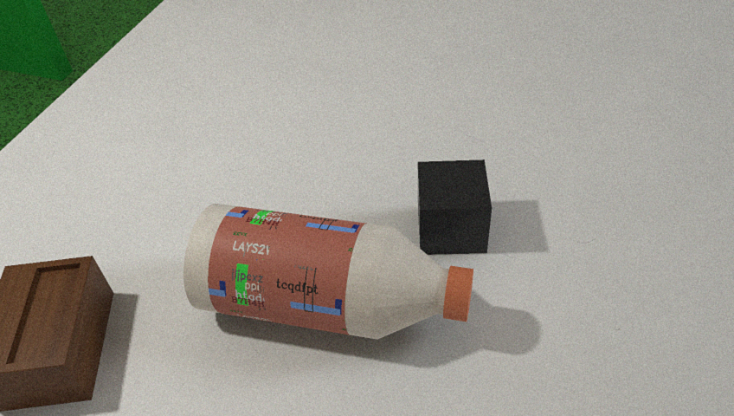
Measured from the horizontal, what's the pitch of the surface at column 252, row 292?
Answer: 66 degrees.
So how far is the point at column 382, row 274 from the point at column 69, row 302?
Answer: 7.3 inches.
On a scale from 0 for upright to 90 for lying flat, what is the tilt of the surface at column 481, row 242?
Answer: 0 degrees.
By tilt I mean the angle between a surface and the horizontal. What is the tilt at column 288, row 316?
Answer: 87 degrees.
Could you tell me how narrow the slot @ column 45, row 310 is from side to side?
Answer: 1.0 inches.
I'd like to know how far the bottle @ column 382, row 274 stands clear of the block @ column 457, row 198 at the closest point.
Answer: 0.8 inches.
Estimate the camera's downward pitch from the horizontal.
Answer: 46 degrees.
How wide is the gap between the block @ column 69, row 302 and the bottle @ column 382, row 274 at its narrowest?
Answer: 2.4 inches.
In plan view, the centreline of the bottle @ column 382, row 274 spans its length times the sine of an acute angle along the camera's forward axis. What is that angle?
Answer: 13 degrees.
